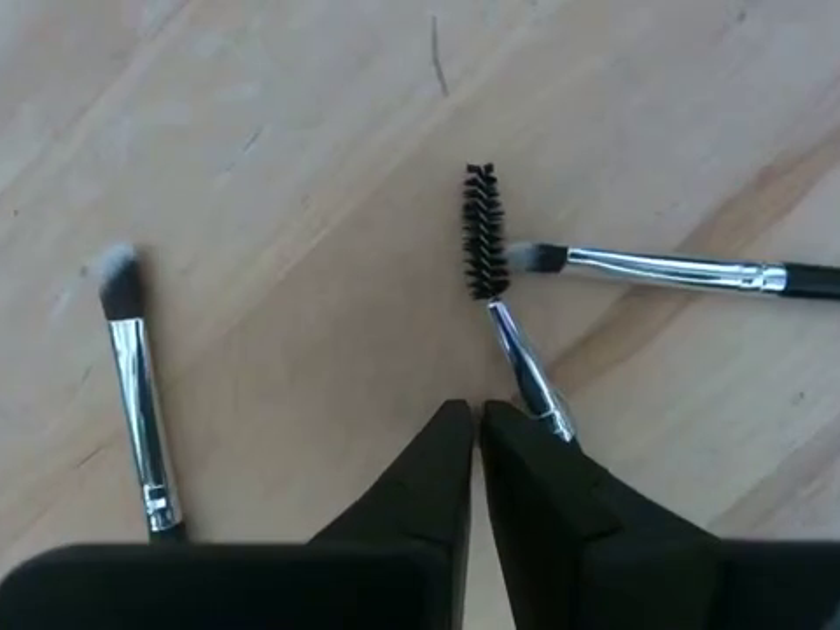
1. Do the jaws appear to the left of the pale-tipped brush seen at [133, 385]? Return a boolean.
False
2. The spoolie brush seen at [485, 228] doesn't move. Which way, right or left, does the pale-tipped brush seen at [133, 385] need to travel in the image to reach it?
right
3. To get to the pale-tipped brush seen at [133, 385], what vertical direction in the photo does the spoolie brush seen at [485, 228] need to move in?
down
